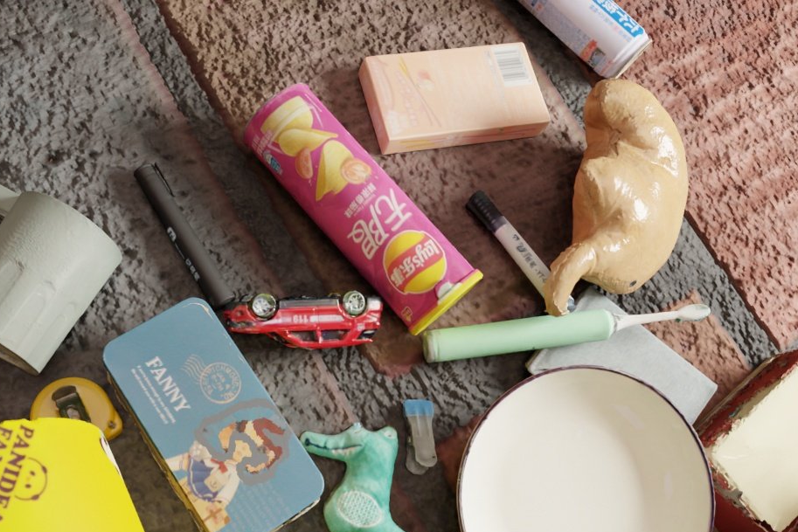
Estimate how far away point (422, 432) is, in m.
0.600
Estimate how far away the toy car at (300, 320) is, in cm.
60.4
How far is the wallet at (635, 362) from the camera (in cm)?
64.5
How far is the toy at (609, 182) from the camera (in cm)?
65.2
